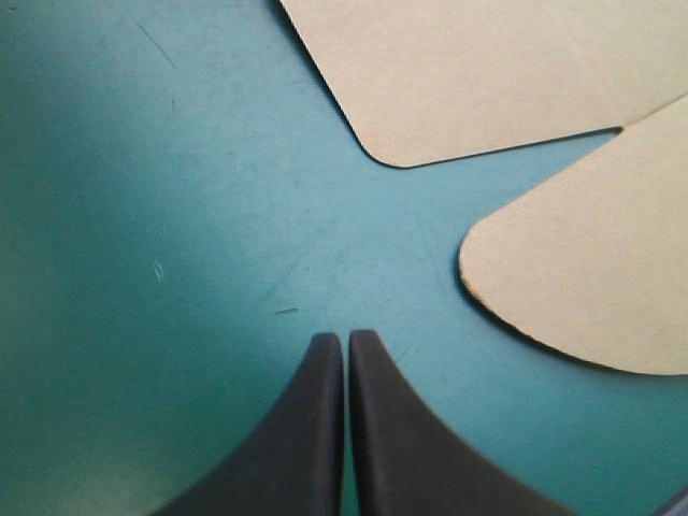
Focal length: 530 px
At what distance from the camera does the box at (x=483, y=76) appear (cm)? It's 23.0 centimetres away.
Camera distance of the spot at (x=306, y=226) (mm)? Its depth is about 212 millimetres.
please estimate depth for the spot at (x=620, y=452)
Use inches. I'd estimate 7.5 inches.
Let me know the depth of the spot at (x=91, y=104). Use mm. About 226 millimetres from the camera.
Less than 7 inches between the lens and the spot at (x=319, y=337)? yes
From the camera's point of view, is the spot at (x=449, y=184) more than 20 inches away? no
